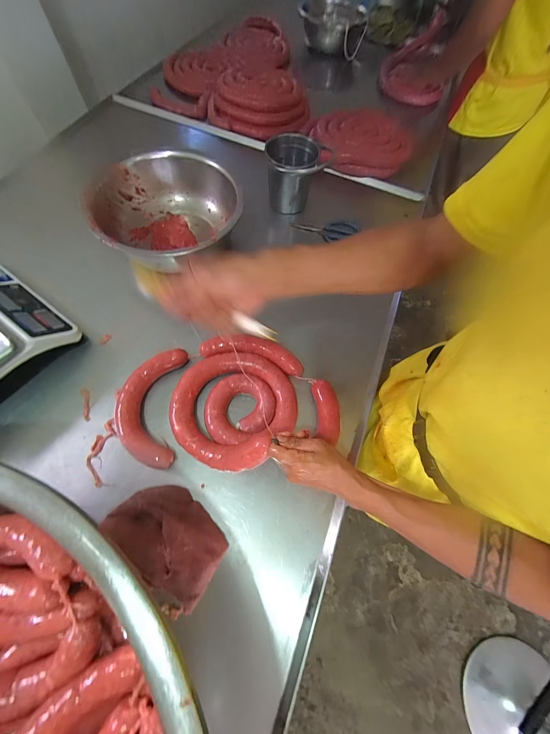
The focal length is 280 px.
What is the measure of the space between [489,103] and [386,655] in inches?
81.84

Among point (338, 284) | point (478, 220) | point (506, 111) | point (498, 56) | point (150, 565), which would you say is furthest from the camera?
point (506, 111)

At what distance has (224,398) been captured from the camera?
523 mm

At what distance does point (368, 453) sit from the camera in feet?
1.82

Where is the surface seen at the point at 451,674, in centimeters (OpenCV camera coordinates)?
(67.6, 117.5, 106.9)

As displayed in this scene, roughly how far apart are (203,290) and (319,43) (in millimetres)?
1505

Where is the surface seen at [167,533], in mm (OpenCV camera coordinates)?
(-162, 249, 420)

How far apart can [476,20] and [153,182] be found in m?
1.00

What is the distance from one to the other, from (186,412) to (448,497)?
43.6 cm

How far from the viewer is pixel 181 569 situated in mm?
422

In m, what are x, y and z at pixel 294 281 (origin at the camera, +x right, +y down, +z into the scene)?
(0.025, -0.109, 0.357)

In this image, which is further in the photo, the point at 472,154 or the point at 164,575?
the point at 472,154

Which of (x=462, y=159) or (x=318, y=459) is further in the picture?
(x=462, y=159)

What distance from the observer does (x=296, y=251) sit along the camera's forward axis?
343mm

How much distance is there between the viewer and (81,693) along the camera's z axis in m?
0.33

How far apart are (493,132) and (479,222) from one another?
4.205 feet

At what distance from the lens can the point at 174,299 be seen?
1.078ft

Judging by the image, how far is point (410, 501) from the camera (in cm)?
35.9

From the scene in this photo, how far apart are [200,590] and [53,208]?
1180mm

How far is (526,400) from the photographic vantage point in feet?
0.76

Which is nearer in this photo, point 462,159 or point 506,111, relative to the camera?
point 506,111

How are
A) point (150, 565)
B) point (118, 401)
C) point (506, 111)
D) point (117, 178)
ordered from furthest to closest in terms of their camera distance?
point (506, 111) → point (117, 178) → point (118, 401) → point (150, 565)

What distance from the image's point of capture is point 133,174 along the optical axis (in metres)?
0.67
